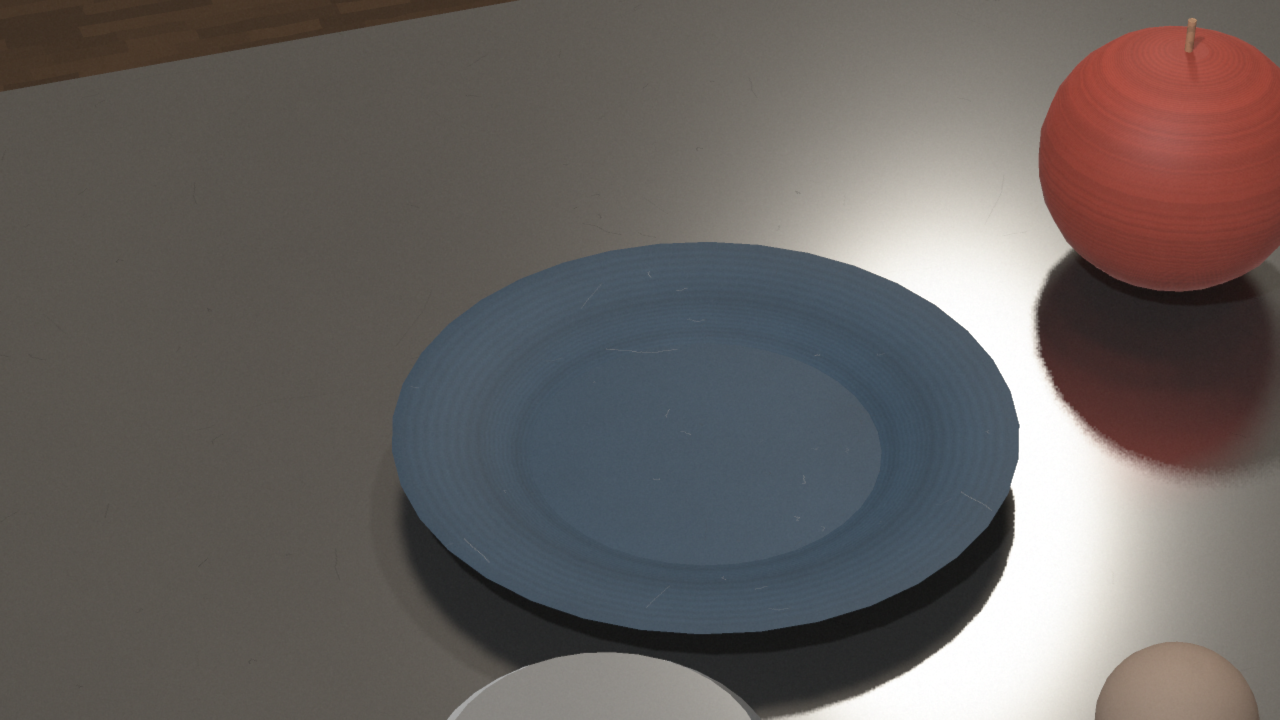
Find the difference in distance from the camera, the surface at (431, 118) versus the plate at (705, 437). Use a full sentence.
Answer: The surface at (431, 118) is more remote from the camera than the plate at (705, 437) by 0.145 meters.
Tell me if the surface at (568, 323) is nearer to the camera than 0.5 meters. True or false?
Answer: false
Need depth of the surface at (45, 695) from the camera. Use a full sentence.
Answer: The depth of the surface at (45, 695) is 0.731 meters.
Depth estimate for the surface at (1217, 92), please. Use a full sentence.
Answer: The depth of the surface at (1217, 92) is 0.822 meters.
Find the distance between the surface at (1083, 247) and the camera. Use a full sentence.
Answer: The distance between the lens and the surface at (1083, 247) is 0.850 meters.
distance camera the surface at (862, 418)
Use a full sentence.
Answer: Along the camera's viewing axis, the surface at (862, 418) is 0.813 meters out.
How far does the surface at (984, 302) lie from the point of view of this shot? Use a full sentence.
Answer: The camera is separated from the surface at (984, 302) by 0.864 meters.
